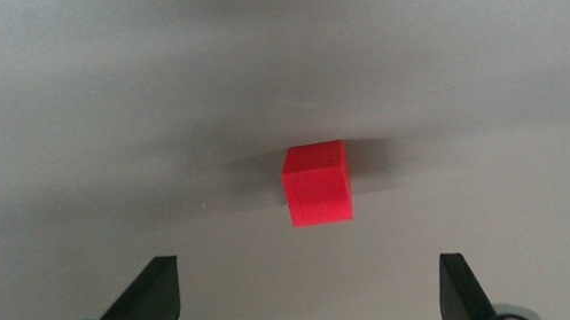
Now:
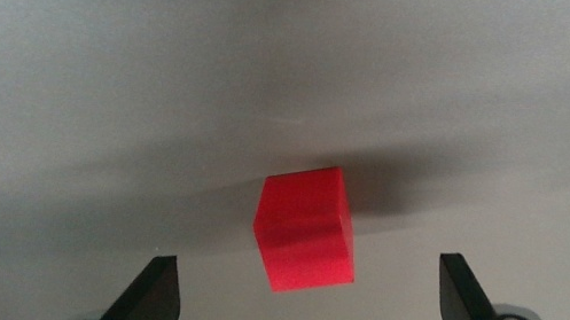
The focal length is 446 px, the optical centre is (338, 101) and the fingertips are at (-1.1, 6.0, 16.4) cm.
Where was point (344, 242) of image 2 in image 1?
[346, 192]
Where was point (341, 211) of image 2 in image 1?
[345, 171]
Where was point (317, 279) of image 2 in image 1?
[326, 218]
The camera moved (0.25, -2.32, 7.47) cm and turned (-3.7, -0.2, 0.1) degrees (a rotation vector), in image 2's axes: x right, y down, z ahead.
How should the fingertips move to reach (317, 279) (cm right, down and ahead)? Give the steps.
In image 1: (326, 218)
Lens distortion: small
With the camera's turn undone = (326, 218) rotated by (3.7, 0.2, -0.1) degrees = (328, 188)
Disparity in y = 188 - 279 = -91 px
Pixels from centre = 188 - 101 = 87 px
Depth = (focal length × move down - pixels from centre × move ahead) / disparity = (446 × (-2.32) - 87 × 7.47) / (-91) = (-1034.72 - 649.89) / (-91) = -1684.61 / (-91) = 18.5 cm
Right of the camera = (x - centre x) × depth / focal length = (317 - 338) × 18.5 / 446 = -0.9 cm
Down from the camera = (y - centre y) × depth / focal length = (279 - 101) × 18.5 / 446 = 7.4 cm
From the fingertips = (right, down, depth) - fingertips = (-0.9, 7.4, 18.5) - (-1.1, 6.0, 16.4) = (0.2, 1.4, 2.1) cm
Between the fingers? no
